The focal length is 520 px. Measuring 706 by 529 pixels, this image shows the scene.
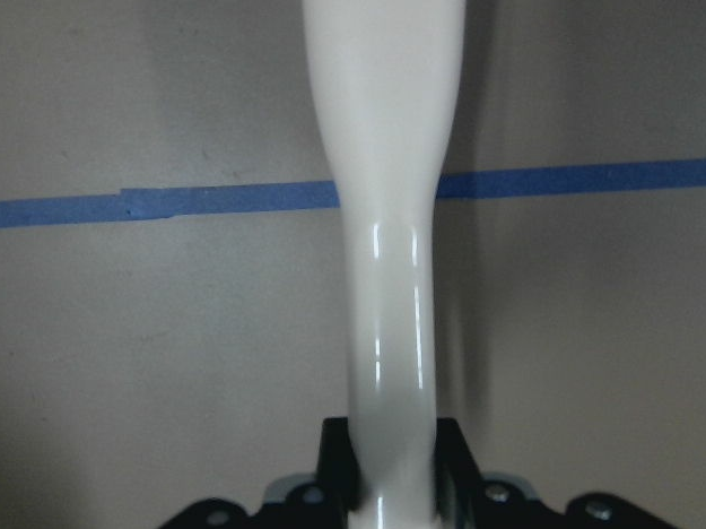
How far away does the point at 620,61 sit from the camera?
0.573 feet

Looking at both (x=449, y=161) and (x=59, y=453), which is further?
(x=59, y=453)

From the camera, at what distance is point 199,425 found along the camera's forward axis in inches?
8.62

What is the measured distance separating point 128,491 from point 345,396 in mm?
107

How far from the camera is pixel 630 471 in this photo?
8.98 inches

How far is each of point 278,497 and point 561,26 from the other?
0.164 metres

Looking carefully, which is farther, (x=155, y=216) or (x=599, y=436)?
(x=599, y=436)

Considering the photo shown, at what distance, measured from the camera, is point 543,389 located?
215 millimetres

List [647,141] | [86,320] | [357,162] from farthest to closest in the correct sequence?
[86,320]
[647,141]
[357,162]

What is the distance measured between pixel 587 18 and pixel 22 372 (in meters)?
0.247

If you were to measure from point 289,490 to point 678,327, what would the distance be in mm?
170

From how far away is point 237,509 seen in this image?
109mm

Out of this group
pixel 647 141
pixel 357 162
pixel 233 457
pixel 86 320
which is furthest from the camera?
pixel 233 457

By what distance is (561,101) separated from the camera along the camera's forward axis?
0.586 feet

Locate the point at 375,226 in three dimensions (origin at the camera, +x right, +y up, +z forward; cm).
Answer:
(0.6, 0.9, 13.0)

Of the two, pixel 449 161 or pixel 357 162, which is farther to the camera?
pixel 449 161

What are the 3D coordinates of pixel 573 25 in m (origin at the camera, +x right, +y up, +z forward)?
(0.072, 0.078, 0.171)

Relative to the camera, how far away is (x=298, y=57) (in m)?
0.174

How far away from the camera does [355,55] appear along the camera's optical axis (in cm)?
12.4

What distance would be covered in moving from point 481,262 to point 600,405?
8.2 cm

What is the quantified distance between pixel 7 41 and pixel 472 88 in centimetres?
15.5

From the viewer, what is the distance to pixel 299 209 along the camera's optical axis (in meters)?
0.190

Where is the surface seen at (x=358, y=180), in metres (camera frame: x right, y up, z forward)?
(0.001, 0.021, 0.130)
